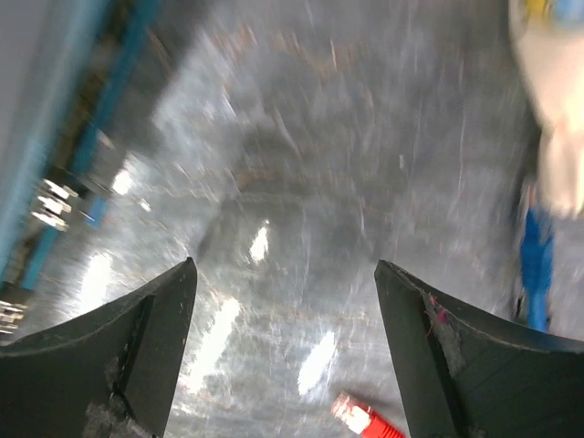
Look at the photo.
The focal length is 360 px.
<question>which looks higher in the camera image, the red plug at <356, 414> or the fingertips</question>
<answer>the fingertips</answer>
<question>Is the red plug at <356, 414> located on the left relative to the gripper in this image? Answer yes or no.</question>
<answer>no</answer>
